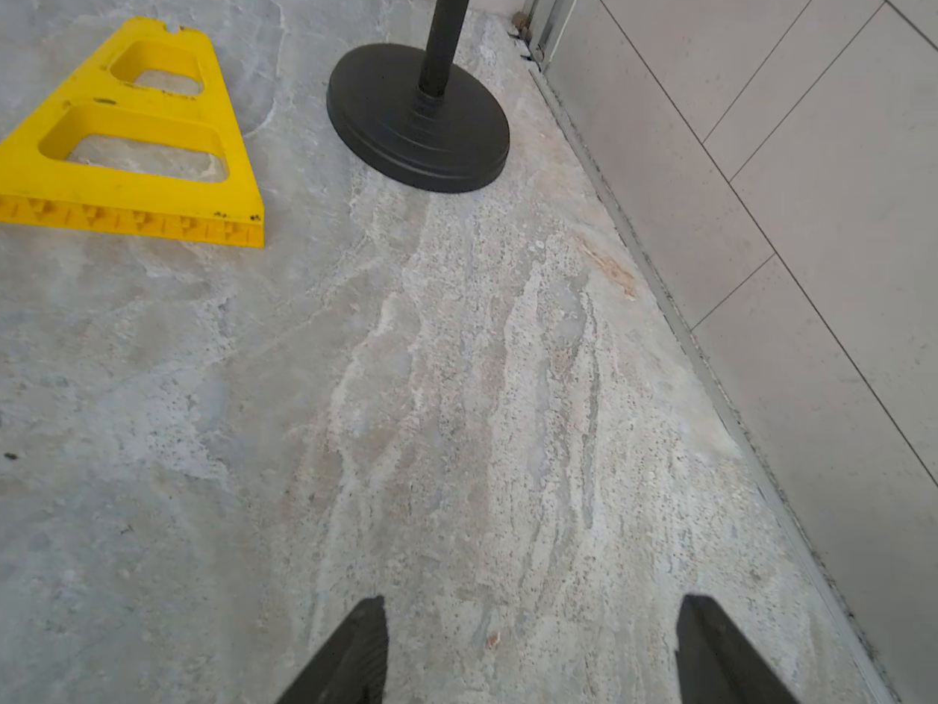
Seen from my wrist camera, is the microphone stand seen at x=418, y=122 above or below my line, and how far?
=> Up: 5.6 cm.
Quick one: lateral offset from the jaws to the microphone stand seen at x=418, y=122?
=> Left: 7.9 cm.
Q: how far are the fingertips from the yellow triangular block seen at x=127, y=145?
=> 28.5 cm.
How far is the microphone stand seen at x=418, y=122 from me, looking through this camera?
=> 32.9 cm.
